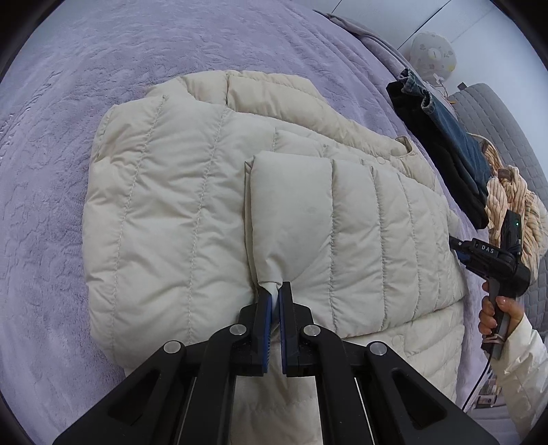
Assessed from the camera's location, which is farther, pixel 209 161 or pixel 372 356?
pixel 209 161

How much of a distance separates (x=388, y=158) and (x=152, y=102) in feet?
0.739

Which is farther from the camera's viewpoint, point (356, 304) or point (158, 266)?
point (356, 304)

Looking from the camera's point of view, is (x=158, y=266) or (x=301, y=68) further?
(x=301, y=68)

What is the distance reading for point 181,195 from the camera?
99 mm

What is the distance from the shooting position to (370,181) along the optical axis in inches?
5.36

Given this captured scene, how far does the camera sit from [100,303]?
0.216 ft

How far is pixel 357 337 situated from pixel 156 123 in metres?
0.186

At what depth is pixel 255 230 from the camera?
4.22 inches

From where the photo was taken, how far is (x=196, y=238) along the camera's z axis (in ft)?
0.323

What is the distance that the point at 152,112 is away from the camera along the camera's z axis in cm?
9.6

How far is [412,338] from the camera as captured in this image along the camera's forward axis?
5.57 inches

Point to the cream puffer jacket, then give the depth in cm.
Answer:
(212, 191), 10.8 cm

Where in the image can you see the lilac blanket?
(69, 102)

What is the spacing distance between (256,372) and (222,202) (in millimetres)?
83

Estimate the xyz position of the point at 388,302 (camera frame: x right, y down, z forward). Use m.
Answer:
(0.079, 0.048, 0.127)

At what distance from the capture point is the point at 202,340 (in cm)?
8.5

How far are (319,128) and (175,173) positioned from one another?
12.2cm

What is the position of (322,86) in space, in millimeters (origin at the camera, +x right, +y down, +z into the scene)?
(67, -211, 244)
